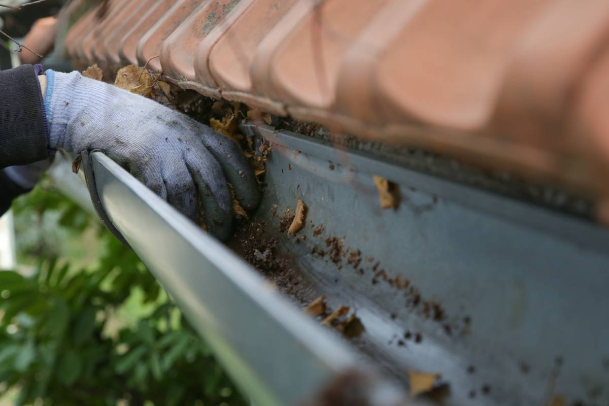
Query: Tell me whether the spot at (270,327) is closer to the camera than the dry leaf seen at (134,80).
Result: yep
Query: Quick one: the work glove seen at (152,146) or the spot at (366,7), which is farther out from the camera?
Result: the work glove seen at (152,146)
Query: Where along the depth axis is the spot at (478,310), counting from the camera?
Result: approx. 47.3 centimetres
Query: Could you estimate how far the spot at (1,98) is from the camera?
Result: approx. 70.2 centimetres
Query: Measure how far the work glove seen at (152,146) and the spot at (478,310) are from each other.
Result: approx. 32.5 centimetres
Query: Checking: how far is the spot at (366,7) from the dry leaf seen at (134,80)?
Result: approx. 31.1 centimetres
Query: Measure the straight-line distance from the spot at (270,327) to the spot at (1,98).
Result: approx. 40.4 centimetres
